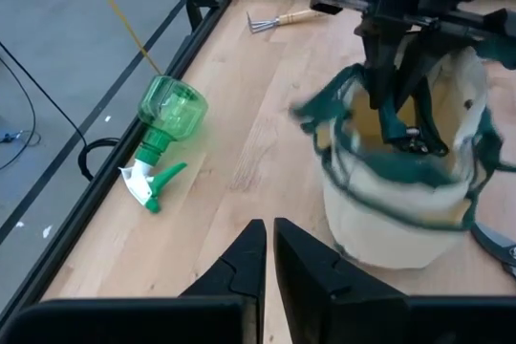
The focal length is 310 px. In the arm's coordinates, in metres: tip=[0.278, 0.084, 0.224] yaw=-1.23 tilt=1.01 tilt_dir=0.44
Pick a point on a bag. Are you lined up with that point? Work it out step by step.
Bag: at (407, 173)
Spot straight below the gripper: (283, 342)
Offset right in the picture ≈ 0.094 m
Offset up in the picture ≈ 0.076 m
Picture right, in the arm's axes = (cos(yaw), sin(yaw)) = (cos(-1.23), sin(-1.23)) = (0.334, -0.942)
Picture up, in the arm's axes = (-sin(yaw), cos(yaw)) = (0.942, 0.334)
Move = offset right × picture right + offset up × picture up = 0.094 × (0.334, -0.942) + 0.076 × (0.942, 0.334) = (0.103, -0.063) m
Goal = tip + move = (0.278, 0.084) + (0.103, -0.063) = (0.381, 0.021) m
Length of the move = √(0.103² + (-0.063)²) = 0.121 m
Lined up (within 0.02 m)? 0.121 ≥ 0.02, so no
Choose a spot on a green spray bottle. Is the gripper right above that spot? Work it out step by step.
Green spray bottle: at (173, 106)
Spot straight below the gripper: (283, 342)
Offset right in the picture ≈ -0.119 m
Offset up in the picture ≈ 0.268 m
Picture right, in the arm's axes = (cos(yaw), sin(yaw)) = (cos(-1.23), sin(-1.23)) = (0.334, -0.942)
Picture up, in the arm's axes = (-sin(yaw), cos(yaw)) = (0.942, 0.334)
Move = offset right × picture right + offset up × picture up = -0.119 × (0.334, -0.942) + 0.268 × (0.942, 0.334) = (0.213, 0.202) m
Goal = tip + move = (0.278, 0.084) + (0.213, 0.202) = (0.491, 0.286) m
Length of the move = √(0.213² + 0.202²) = 0.294 m
Lined up (within 0.02 m)? 0.294 ≥ 0.02, so no
